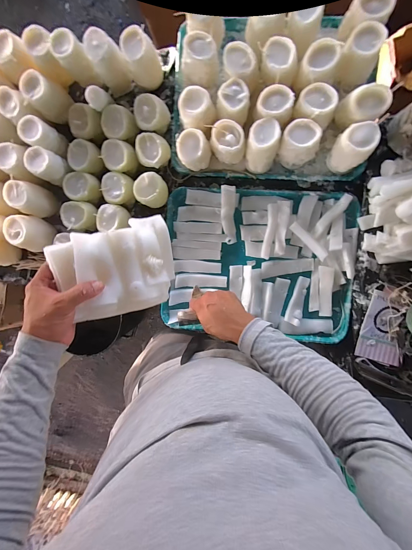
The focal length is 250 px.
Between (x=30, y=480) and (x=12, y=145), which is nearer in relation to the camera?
(x=30, y=480)

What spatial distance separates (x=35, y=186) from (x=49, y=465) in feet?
5.208

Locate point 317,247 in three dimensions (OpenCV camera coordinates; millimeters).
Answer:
(249, -61, 568)

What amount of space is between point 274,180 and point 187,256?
0.889 feet

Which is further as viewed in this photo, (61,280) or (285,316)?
(285,316)

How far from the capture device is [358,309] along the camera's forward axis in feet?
1.831

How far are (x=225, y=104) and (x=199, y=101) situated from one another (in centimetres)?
5.3

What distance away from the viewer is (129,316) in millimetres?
1288

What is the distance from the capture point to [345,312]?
58.2 cm

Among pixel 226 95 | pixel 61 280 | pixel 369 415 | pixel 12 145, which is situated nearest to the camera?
pixel 369 415

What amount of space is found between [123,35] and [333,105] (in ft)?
1.465

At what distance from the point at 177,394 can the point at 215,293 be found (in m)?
0.221

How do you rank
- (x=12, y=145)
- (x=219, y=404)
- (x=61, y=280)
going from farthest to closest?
(x=12, y=145) > (x=61, y=280) > (x=219, y=404)

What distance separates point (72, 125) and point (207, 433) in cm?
67.0

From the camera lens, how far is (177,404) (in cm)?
28.9

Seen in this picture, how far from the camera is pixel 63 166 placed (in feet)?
1.958

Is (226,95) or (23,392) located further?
(226,95)

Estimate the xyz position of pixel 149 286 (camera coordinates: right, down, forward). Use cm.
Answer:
(-8.7, 1.8, 39.3)

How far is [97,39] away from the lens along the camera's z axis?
51.8 centimetres

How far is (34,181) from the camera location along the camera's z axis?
61.7 cm

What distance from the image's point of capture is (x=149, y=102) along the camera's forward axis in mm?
553

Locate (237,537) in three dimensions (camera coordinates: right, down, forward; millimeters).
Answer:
(21, 178, 173)

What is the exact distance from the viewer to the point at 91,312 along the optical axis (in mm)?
377
